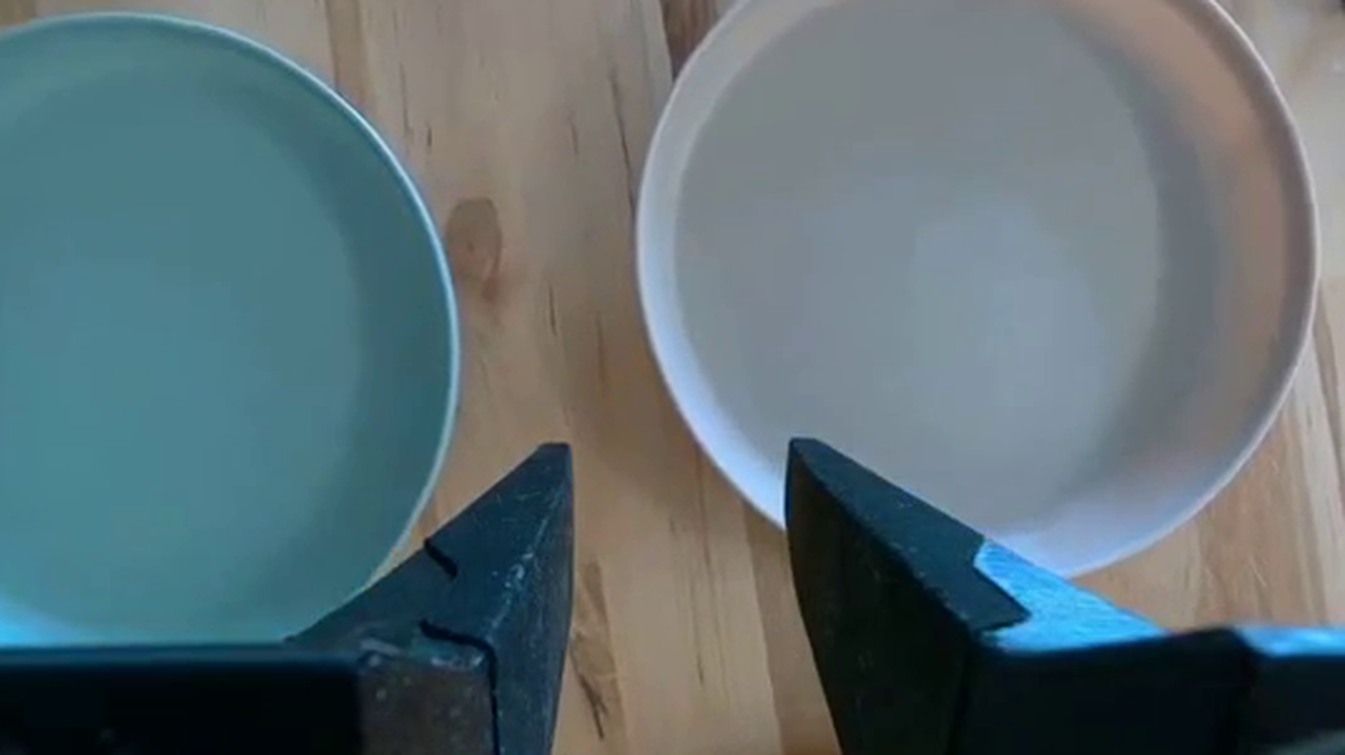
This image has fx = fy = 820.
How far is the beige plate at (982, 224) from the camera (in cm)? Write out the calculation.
Real span ≈ 19.2 cm
Opposite edges: (646, 169), (1313, 288)
Span in the image = √((1313 − 646)² + (288 − 169)²) = 678 px
Depth = focal length × real span / span in the image = 820 × 19.2 / 678 = 23.2 cm
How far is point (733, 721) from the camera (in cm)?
23.6
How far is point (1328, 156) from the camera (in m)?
0.242
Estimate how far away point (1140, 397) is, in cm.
23.9
